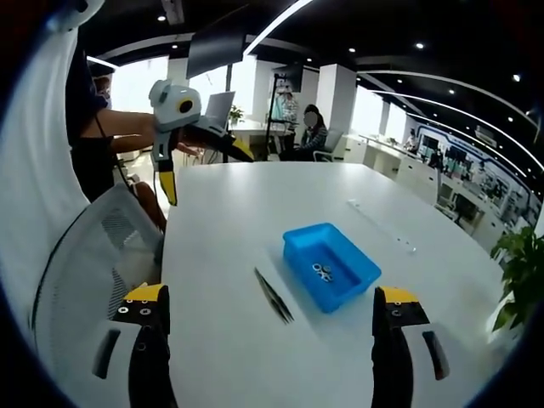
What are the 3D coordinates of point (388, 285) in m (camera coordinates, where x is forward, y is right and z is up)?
(0.295, 0.241, -0.161)

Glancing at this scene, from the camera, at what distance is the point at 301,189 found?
652 millimetres

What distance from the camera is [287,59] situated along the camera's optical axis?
10.584ft

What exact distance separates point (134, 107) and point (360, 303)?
477.6 centimetres

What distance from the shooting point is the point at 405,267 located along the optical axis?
1.107 feet

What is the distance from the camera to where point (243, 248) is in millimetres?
362

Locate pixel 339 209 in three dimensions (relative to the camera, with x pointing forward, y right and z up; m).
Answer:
(0.552, 0.212, -0.005)

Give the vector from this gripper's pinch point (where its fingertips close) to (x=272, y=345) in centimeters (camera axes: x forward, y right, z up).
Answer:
(7.0, -0.6, -12.8)

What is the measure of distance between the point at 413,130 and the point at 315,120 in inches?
202.20

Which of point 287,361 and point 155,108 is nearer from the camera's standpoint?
point 287,361

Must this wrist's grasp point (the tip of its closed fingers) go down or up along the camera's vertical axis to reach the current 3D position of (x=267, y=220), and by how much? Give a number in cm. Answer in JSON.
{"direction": "up", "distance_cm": 3.0}

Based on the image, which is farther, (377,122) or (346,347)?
(377,122)

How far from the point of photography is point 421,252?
38.6 centimetres

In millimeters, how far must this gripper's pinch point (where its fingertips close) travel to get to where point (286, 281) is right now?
189

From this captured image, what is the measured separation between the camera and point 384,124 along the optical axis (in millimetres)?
4491

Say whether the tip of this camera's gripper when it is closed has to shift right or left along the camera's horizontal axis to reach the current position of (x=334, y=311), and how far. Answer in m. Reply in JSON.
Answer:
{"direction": "right", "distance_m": 0.096}

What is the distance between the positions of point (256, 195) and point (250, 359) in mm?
469

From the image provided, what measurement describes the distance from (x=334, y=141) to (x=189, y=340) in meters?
2.420

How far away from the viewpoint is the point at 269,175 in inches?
29.06

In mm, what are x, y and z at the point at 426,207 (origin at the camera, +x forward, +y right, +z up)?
(676, 784, 1)

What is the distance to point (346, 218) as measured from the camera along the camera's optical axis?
20.08 inches

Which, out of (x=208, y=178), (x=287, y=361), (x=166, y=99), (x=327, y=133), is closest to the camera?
(x=287, y=361)

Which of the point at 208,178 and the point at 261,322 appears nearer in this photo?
the point at 261,322

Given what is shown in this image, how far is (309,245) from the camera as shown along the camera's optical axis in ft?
1.244

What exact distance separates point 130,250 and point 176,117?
248 mm

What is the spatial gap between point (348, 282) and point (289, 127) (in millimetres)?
2371

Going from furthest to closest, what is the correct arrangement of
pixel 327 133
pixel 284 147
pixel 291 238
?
pixel 284 147 → pixel 327 133 → pixel 291 238
